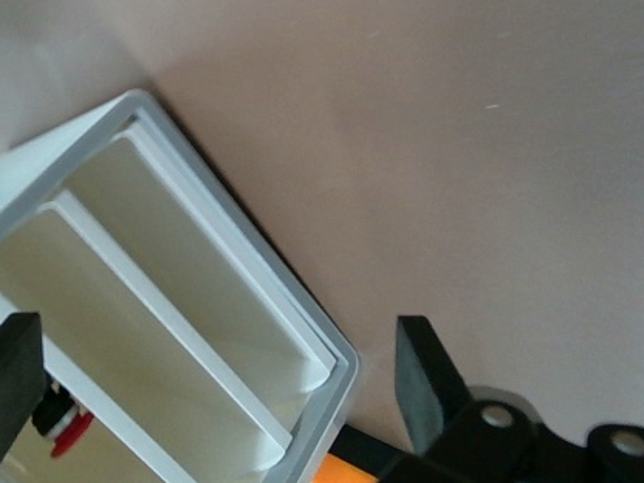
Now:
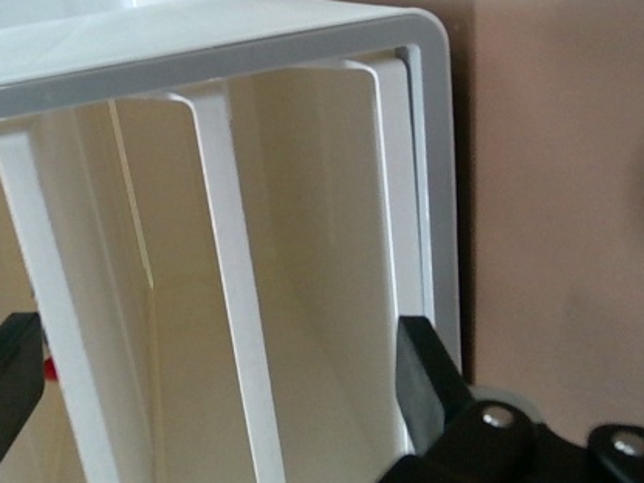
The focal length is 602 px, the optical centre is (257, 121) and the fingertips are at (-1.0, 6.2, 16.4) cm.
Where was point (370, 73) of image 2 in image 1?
[126, 136]
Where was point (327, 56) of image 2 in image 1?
[99, 143]
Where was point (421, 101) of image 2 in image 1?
[163, 136]
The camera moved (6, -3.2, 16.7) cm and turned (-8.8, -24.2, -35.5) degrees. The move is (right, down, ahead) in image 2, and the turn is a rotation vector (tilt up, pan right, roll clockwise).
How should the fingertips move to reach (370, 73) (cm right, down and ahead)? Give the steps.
Match in image 1: (126, 136)
Lens distortion: small
With the camera's turn undone = (126, 136) rotated by (8.8, 24.2, 35.5) degrees = (413, 46)
Parallax in x = 413 − 370 = 43 px
Pixels from centre = 413 − 257 = 156 px
Depth = (focal length × move right − pixels from centre × move ahead) / parallax = (602 × 6 − 156 × 16.7) / 43 = (3612 − 2605.2) / 43 = 1006.8 / 43 = 23.4 cm
Right of the camera = (x − centre x) × depth / focal length = (370 − 257) × 23.4 / 602 = 4.4 cm
Down from the camera = (y − centre y) × depth / focal length = (73 − 121) × 23.4 / 602 = -1.9 cm
Offset = (right, down, depth) − fingertips = (4.4, -1.9, 23.4) − (-1.0, 6.2, 16.4) = (5.4, -8.1, 7.0) cm
Between the fingers? no
